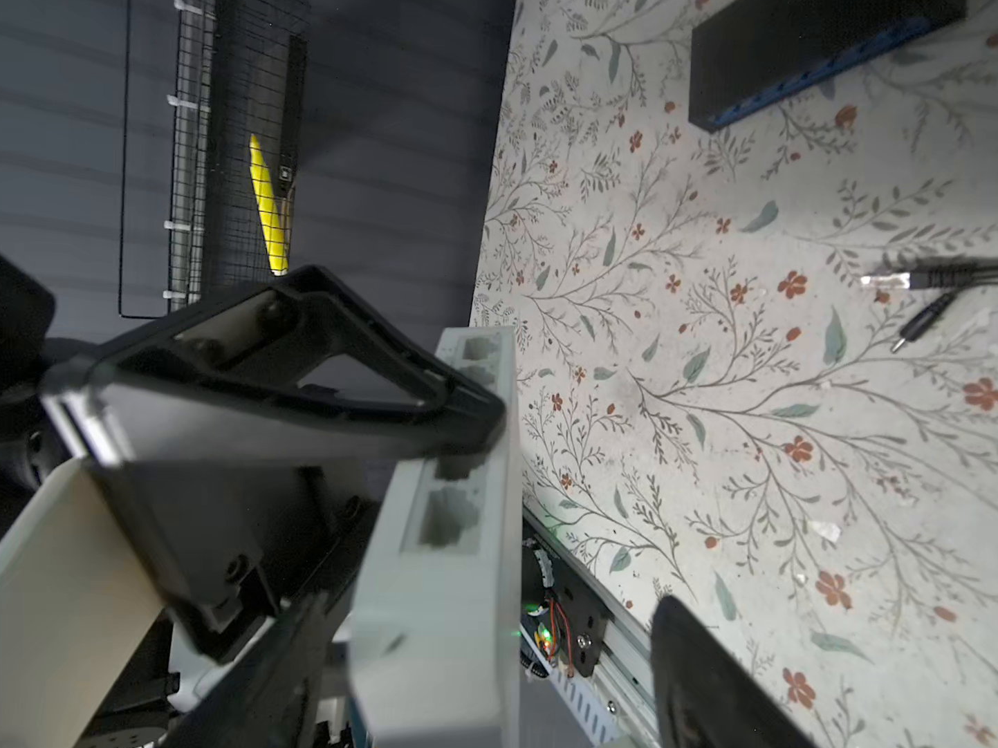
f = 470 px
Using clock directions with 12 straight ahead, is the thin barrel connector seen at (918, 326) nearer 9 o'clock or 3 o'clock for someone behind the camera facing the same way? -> 3 o'clock
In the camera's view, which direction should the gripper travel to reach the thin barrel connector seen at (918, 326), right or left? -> right
